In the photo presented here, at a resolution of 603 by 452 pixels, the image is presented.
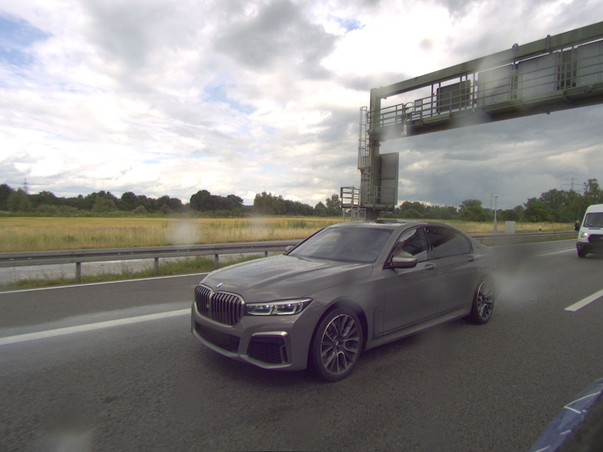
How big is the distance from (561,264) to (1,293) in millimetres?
16609

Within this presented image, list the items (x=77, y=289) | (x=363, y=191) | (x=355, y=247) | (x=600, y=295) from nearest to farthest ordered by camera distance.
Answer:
(x=355, y=247)
(x=77, y=289)
(x=600, y=295)
(x=363, y=191)

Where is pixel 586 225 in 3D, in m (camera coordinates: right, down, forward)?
(12.71, -0.03, 17.68)

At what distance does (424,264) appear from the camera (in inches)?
182

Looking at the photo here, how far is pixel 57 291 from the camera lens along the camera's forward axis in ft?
23.5

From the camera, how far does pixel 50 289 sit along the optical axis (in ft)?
24.3

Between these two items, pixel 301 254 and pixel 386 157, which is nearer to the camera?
pixel 301 254

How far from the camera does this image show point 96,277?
374 inches

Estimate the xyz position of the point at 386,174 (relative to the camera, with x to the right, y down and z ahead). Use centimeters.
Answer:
(514, -305, 2315)

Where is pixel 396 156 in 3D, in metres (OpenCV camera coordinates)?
(5.63, -4.01, 22.64)

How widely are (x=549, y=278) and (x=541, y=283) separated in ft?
3.11

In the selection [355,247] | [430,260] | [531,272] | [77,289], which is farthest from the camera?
[531,272]

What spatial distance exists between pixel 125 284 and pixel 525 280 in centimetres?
971

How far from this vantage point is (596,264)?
13.7 metres

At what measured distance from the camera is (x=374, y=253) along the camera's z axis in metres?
4.85

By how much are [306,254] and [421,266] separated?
4.65 feet

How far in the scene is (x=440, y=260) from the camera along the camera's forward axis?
4.86 m

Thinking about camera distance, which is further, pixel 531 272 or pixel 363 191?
pixel 363 191

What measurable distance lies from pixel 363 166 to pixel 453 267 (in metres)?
17.7

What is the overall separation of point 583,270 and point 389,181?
11.9 m

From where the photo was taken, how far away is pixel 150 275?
379 inches

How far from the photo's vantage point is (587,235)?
17247 millimetres
